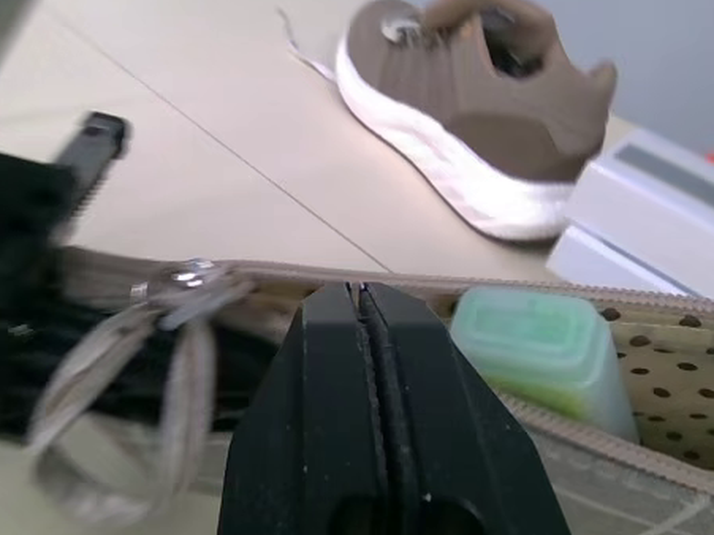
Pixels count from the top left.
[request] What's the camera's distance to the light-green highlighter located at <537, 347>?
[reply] About 11.2 cm
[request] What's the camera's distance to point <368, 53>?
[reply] About 47.0 cm
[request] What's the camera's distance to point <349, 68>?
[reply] About 48.0 cm
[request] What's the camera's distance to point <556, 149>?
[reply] About 37.1 cm
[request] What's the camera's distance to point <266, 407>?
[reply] About 6.6 cm
